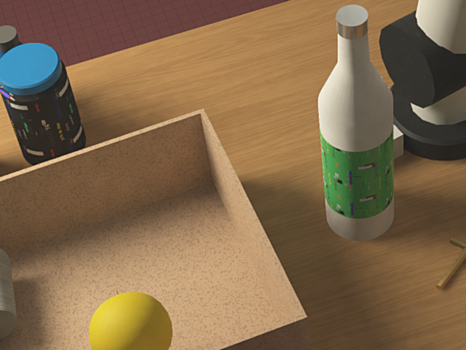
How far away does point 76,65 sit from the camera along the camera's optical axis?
1.561 m

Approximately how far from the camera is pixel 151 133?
1.311 m

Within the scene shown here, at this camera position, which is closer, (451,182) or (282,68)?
(451,182)

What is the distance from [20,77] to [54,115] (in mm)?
61

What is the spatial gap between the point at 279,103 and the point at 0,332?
1.471 ft

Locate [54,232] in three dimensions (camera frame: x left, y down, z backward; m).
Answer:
(0.205, 0.065, -1.370)

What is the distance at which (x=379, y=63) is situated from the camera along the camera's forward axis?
1.506 m

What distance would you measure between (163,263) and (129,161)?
0.120 metres

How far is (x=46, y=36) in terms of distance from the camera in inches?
99.95

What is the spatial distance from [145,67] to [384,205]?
410mm

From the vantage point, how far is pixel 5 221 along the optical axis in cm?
132.9

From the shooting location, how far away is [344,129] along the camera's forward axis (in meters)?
1.194

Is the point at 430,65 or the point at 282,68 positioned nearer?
the point at 430,65

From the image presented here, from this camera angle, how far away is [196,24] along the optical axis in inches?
98.98

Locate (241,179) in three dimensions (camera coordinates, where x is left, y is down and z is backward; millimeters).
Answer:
(-10, 5, -1406)

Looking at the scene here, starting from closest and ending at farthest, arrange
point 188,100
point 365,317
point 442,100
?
point 365,317, point 442,100, point 188,100

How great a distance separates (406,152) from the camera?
1.405 m
